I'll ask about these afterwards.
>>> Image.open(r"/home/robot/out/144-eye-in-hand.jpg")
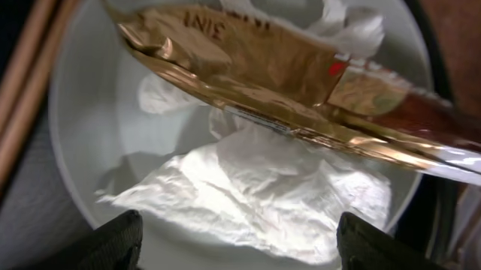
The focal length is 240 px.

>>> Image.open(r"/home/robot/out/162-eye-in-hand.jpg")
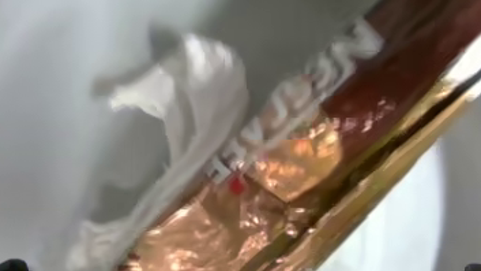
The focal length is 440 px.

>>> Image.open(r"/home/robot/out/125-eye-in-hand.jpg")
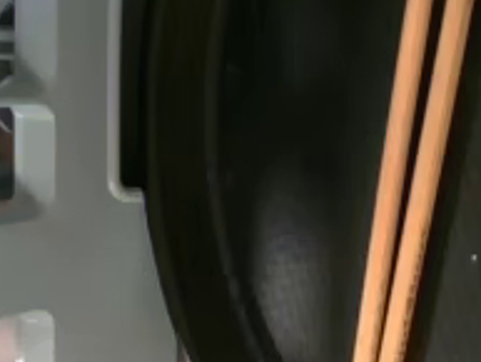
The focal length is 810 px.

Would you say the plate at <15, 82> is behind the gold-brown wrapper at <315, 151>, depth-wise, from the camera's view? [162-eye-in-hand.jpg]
yep

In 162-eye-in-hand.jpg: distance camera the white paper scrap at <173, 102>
0.136 meters

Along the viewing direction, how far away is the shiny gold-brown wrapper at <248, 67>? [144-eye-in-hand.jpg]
0.103 meters

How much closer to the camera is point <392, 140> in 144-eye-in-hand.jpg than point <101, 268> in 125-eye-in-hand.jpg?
0.195 meters

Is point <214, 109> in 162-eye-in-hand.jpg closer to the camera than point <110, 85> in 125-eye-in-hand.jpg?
yep

